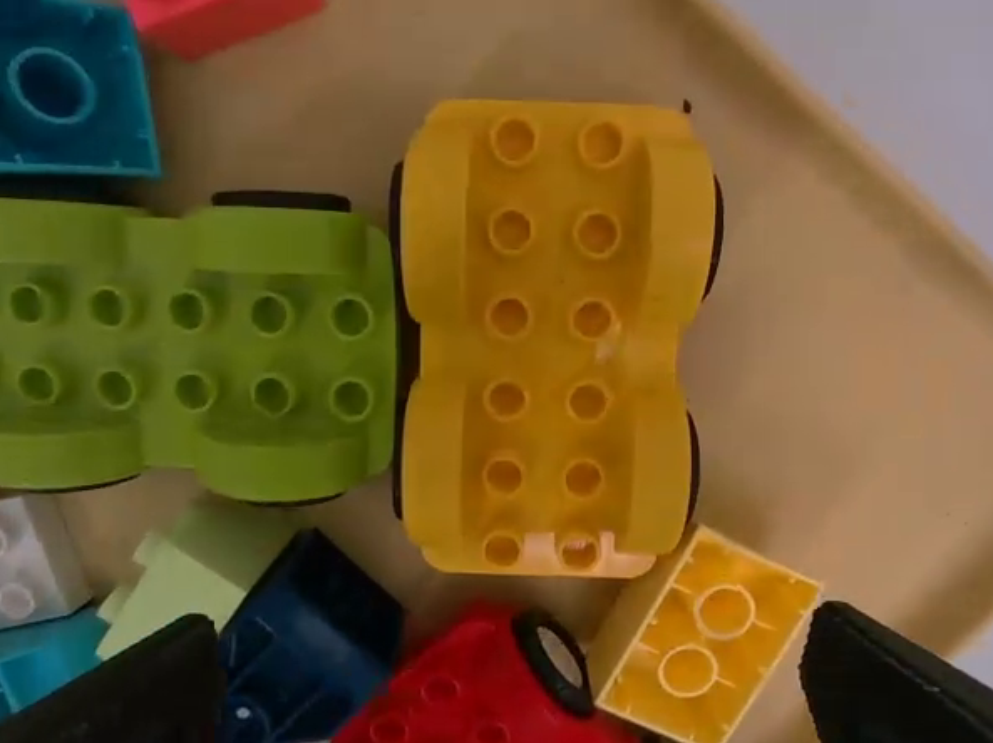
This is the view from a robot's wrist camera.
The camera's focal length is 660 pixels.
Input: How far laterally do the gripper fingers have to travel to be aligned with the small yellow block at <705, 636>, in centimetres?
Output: 4.3 cm right
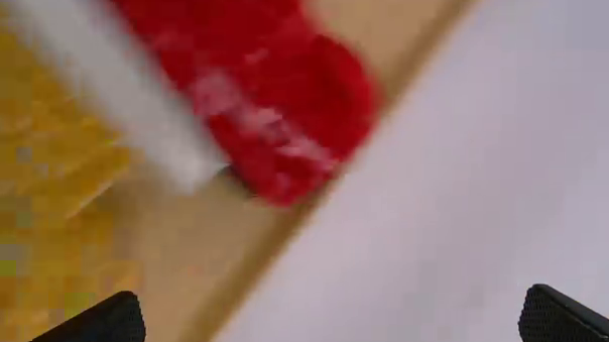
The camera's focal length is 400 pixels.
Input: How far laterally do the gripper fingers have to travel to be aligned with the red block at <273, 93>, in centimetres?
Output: 1.9 cm left
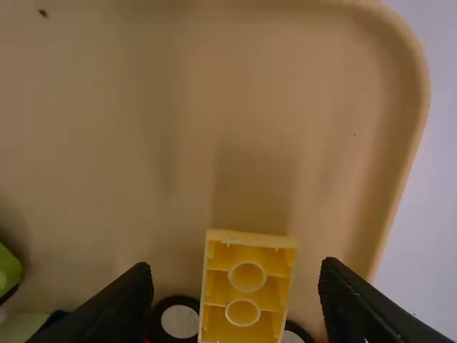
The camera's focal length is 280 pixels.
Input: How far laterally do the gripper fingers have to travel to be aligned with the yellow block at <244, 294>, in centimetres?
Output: 0.3 cm right
